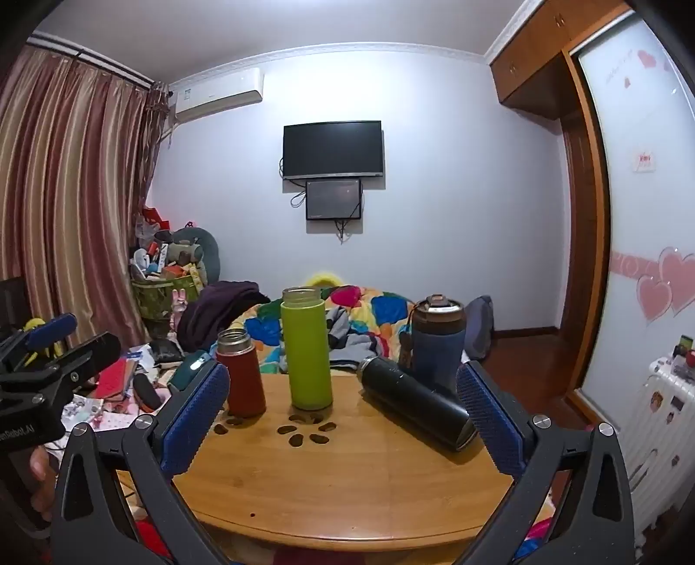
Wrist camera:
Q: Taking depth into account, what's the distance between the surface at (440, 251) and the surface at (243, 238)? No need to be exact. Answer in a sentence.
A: The straight-line distance between the surface at (440, 251) and the surface at (243, 238) is 5ft.
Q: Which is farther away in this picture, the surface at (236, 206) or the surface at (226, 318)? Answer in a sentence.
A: Between the surface at (236, 206) and the surface at (226, 318), the one lying at greater depth is the surface at (236, 206).
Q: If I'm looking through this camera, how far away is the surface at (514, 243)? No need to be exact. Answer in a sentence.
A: The depth of the surface at (514, 243) is 6ft.
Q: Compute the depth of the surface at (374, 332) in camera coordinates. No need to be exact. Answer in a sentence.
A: The range from the camera to the surface at (374, 332) is 3ft.
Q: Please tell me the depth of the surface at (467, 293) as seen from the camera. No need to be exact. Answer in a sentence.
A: From where the picture was taken, the surface at (467, 293) is about 7ft away.
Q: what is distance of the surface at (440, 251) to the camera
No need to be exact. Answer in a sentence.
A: Measured from the camera, the surface at (440, 251) is 7ft away.
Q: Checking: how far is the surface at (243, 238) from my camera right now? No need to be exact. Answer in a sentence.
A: From where the picture was taken, the surface at (243, 238) is about 7ft away.
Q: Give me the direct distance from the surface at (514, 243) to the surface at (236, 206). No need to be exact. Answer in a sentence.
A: The vector from the surface at (514, 243) to the surface at (236, 206) has a length of 8ft.
